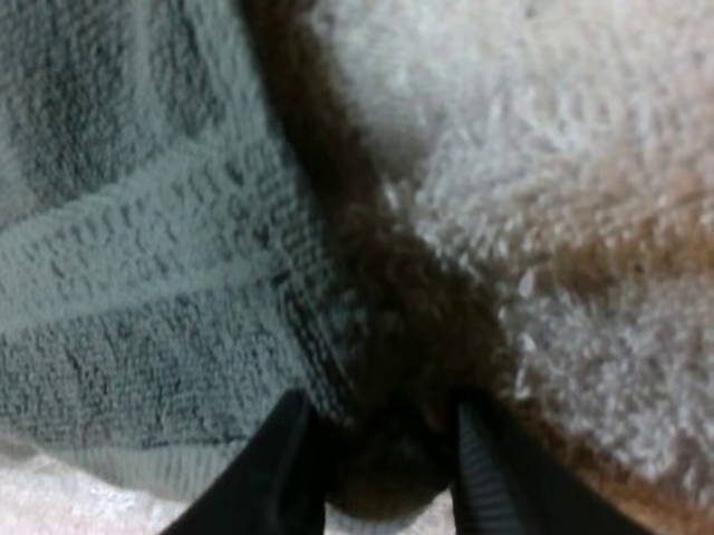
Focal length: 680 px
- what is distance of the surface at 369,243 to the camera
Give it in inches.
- Around 4.4 in
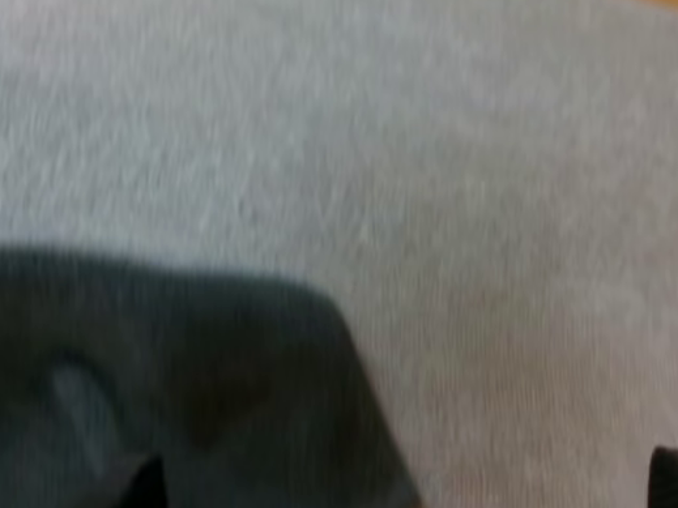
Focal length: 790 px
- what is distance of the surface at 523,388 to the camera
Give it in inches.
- Around 14.2 in
